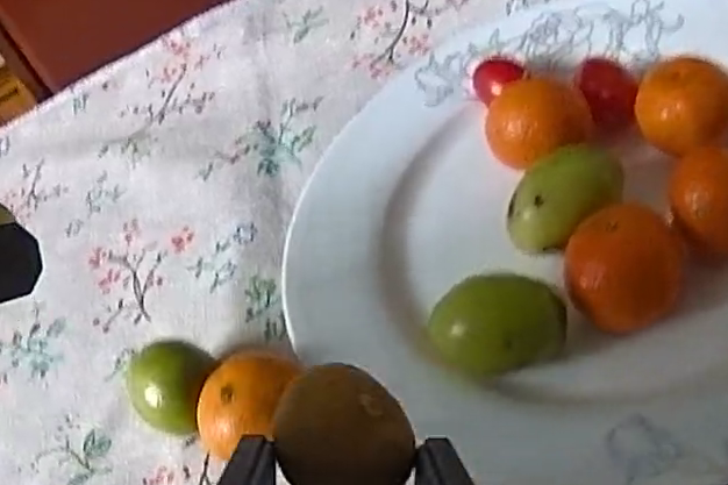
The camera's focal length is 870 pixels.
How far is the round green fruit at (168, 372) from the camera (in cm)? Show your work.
True size ~ 2.8 cm
Endpoints: (153, 428), (178, 339)
Size in the image = sqrt((178 - 153)**2 + (428 - 339)**2) = 92 px
Distance from the camera = focal length * true size / size in the image = 870 * 2.8 / 92 = 26.5 cm
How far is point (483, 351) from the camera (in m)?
0.217
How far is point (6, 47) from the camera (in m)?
0.440
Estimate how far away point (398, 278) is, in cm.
26.6
